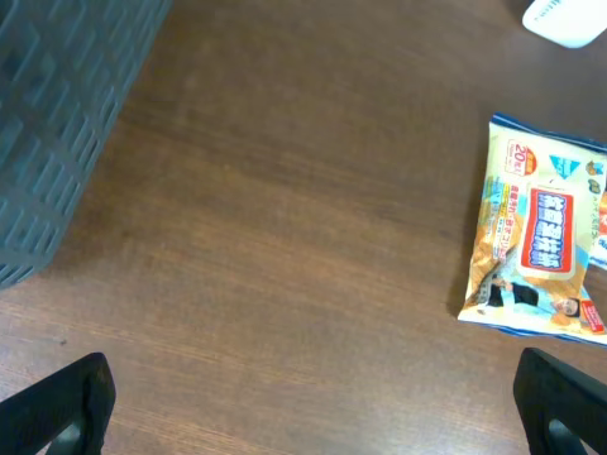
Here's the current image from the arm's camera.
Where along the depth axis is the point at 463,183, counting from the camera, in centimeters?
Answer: The point at 463,183 appears at a camera distance of 42.5 cm.
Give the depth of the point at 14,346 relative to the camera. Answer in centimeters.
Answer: The point at 14,346 has a depth from the camera of 32.5 cm.
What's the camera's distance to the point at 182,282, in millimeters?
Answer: In camera coordinates, the point at 182,282 has a depth of 357 mm.
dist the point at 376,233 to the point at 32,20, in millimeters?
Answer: Straight-line distance, the point at 376,233 to the point at 32,20: 301 mm.
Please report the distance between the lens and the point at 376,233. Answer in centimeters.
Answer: The point at 376,233 has a depth from the camera of 39.6 cm.
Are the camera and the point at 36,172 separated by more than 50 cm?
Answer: no
